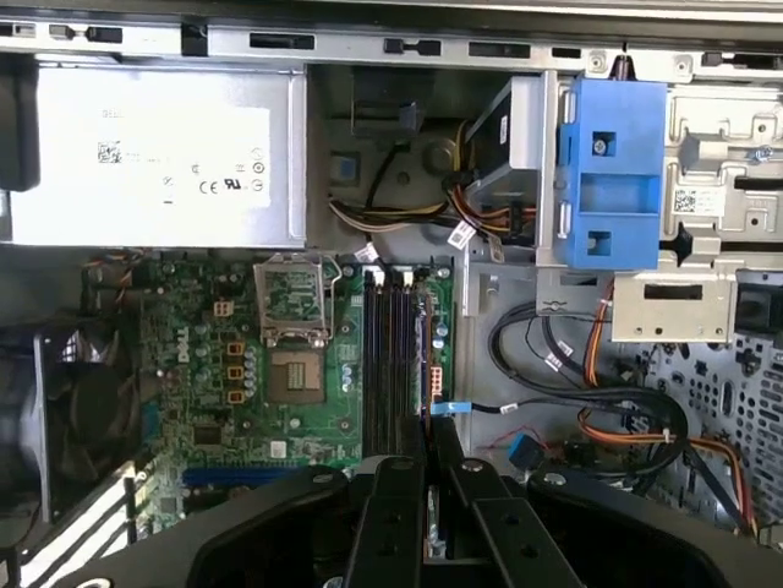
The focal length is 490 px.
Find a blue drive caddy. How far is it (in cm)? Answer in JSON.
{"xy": [612, 184], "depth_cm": 21.8}
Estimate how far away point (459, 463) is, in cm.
12.0
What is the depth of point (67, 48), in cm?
19.7
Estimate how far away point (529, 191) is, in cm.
29.0
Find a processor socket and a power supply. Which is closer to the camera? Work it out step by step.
Processor socket: at (295, 369), depth ~ 36.7 cm
Power supply: at (148, 161), depth ~ 21.2 cm
Compare the depths: 21.2 < 36.7
Closer to the camera: power supply
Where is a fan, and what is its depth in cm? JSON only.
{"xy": [61, 406], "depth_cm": 23.6}
